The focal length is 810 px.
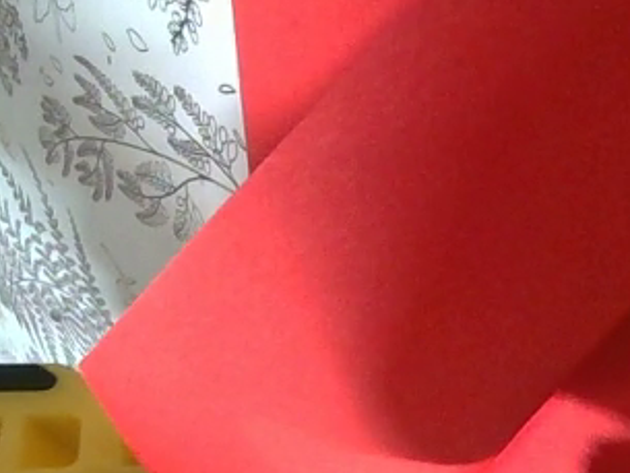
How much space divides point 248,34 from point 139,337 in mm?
40

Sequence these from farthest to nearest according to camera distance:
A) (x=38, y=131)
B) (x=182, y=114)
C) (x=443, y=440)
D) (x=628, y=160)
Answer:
(x=38, y=131) > (x=182, y=114) > (x=443, y=440) > (x=628, y=160)

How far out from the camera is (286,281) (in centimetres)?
8.8

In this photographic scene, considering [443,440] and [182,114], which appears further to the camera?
[182,114]

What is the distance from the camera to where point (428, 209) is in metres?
0.076

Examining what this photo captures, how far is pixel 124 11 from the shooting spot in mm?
146

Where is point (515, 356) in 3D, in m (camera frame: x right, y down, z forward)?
(0.020, 0.012, 0.079)

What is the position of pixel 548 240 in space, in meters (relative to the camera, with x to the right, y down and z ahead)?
(0.021, 0.000, 0.071)

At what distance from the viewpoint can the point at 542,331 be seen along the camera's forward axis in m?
0.076

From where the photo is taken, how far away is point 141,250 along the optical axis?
0.615 ft

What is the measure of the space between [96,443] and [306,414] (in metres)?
0.065

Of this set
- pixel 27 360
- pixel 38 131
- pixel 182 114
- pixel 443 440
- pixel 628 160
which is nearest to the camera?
pixel 628 160

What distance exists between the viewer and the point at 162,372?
0.106 meters

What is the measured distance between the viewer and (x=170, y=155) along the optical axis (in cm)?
15.4

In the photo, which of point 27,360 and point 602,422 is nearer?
point 602,422

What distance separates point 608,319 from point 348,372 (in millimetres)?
31

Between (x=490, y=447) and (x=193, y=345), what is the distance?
0.038 meters

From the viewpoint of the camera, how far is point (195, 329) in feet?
0.325

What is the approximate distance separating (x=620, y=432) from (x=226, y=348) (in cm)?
4.6

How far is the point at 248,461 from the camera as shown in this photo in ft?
0.362

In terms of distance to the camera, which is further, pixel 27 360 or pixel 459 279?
pixel 27 360

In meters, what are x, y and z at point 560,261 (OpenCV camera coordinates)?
(0.022, 0.002, 0.072)
